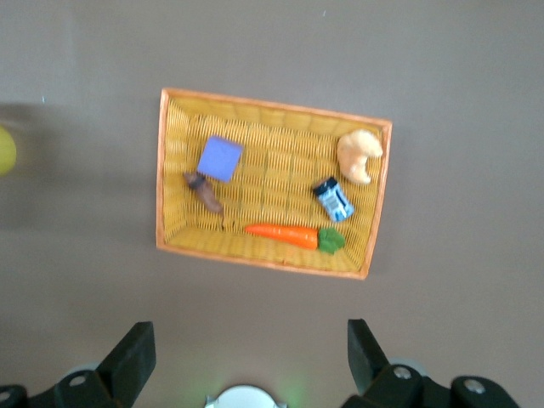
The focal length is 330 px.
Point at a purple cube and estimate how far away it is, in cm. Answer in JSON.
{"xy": [222, 153], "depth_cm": 56.0}
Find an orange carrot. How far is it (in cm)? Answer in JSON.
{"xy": [303, 237], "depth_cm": 61.9}
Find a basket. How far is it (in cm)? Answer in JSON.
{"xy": [287, 140], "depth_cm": 61.0}
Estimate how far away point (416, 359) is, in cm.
69.1
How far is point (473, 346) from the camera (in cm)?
68.2
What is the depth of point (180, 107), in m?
0.570
